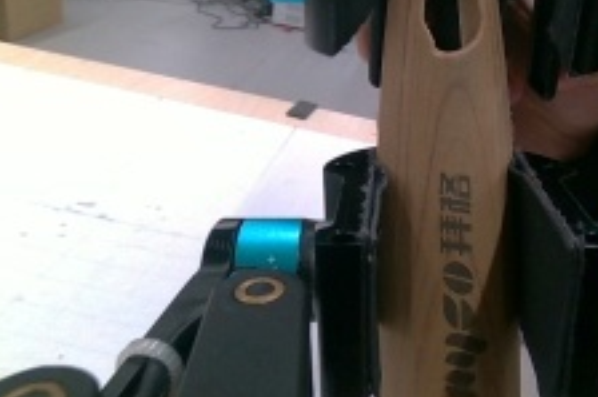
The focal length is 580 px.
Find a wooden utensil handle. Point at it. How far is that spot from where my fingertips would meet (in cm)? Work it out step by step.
Where the fingertips would meet: pixel (436, 211), depth ~ 11.4 cm
Wooden utensil handle: pixel (447, 294), depth ~ 8.3 cm
Forward = object depth - fingertip depth = 8.3 - 11.4 = -3.1 cm
Right of the fingertips ~ -0.1 cm
Down from the fingertips ~ 1.0 cm
Distance = sqrt(forward**2 + right**2 + down**2) = sqrt((-3.1)**2 + (-0.1)**2 + 1.0**2) = 3.3 cm
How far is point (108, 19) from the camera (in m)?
2.741
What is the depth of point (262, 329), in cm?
6.3
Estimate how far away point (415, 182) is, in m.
0.081
